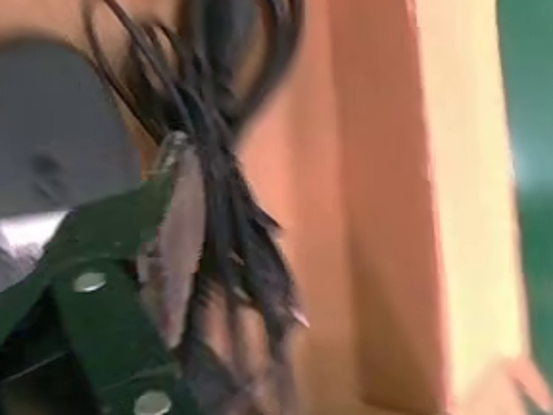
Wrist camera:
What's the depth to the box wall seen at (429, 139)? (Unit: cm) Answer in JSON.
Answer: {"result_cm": 34.0}
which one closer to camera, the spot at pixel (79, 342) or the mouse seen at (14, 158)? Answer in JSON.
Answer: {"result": "spot at pixel (79, 342)"}
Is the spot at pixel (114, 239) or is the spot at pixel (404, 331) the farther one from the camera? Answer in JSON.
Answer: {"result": "spot at pixel (404, 331)"}
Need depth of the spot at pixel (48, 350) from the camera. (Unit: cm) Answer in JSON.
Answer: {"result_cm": 10.7}
